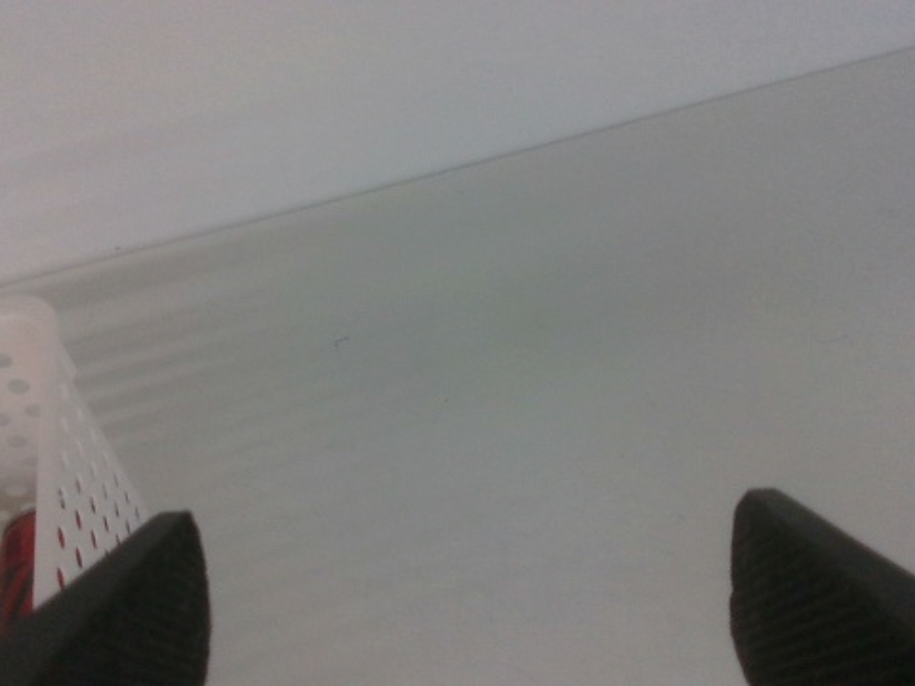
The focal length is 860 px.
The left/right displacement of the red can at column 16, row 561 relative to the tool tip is 18.0cm left.
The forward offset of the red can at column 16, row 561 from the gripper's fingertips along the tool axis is 19.9cm.
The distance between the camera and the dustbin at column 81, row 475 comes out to 32.2cm.
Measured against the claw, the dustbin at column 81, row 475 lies left.
